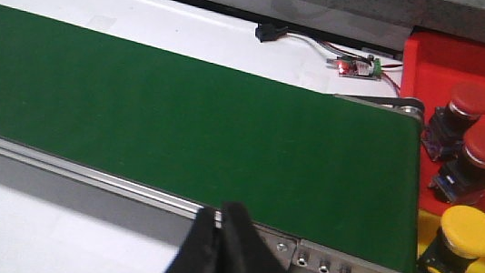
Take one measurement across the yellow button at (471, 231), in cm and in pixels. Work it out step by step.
True size: about 3.5 cm
Edges: (461, 206), (481, 256)
Size in the image = sqrt((481 - 461)^2 + (256 - 206)^2) = 54 px
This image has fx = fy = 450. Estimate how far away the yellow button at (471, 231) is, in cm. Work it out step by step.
Depth = focal length * true size / size in the image = 450 * 3.5 / 54 = 29.2 cm
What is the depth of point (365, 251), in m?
0.30
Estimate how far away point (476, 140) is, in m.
0.36
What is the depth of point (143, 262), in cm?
35.5
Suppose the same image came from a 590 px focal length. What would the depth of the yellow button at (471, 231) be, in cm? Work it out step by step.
Depth = focal length * true size / size in the image = 590 * 3.5 / 54 = 38.2 cm
